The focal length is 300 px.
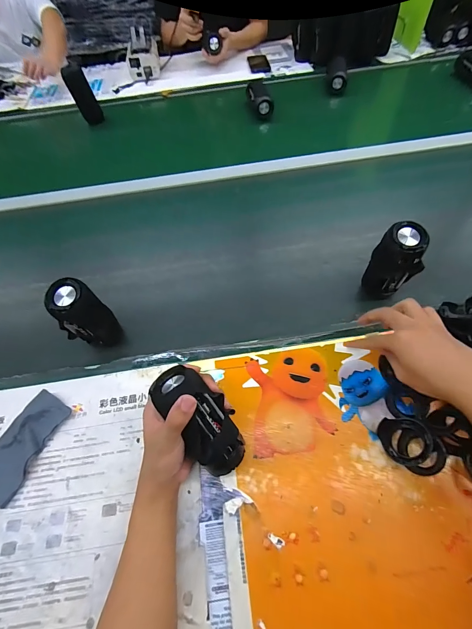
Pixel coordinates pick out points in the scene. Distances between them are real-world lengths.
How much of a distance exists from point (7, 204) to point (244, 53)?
3.890 ft

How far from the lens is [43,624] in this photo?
360 millimetres

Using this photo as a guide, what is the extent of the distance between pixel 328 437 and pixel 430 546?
0.163 meters

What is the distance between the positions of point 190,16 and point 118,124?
47.6 cm

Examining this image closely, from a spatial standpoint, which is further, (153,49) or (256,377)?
(153,49)

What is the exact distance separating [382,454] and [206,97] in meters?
1.441

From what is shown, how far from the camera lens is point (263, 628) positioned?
0.343 meters

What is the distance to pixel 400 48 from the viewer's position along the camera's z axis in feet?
3.862

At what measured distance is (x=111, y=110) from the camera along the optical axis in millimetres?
1100

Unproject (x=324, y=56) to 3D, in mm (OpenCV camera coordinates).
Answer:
(339, -989, 1155)

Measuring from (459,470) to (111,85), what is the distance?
158.2 centimetres

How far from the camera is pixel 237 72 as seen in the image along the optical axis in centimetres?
123.0

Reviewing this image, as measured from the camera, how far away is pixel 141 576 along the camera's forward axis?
334 mm

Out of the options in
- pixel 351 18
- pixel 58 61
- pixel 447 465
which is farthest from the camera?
pixel 58 61

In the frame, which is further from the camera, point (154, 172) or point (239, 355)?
point (154, 172)

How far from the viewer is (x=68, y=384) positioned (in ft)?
1.719

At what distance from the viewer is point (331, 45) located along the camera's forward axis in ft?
3.706

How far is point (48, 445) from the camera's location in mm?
461

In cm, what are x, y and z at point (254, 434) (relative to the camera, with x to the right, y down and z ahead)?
(2.7, 18.1, 45.4)

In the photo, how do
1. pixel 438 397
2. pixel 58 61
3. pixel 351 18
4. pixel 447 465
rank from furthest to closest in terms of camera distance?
1. pixel 58 61
2. pixel 351 18
3. pixel 447 465
4. pixel 438 397

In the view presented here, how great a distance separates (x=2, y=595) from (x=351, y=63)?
1724 millimetres

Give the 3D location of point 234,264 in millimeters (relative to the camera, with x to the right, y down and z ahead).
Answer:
(-2, -109, 657)

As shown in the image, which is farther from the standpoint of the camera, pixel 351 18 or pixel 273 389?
pixel 351 18
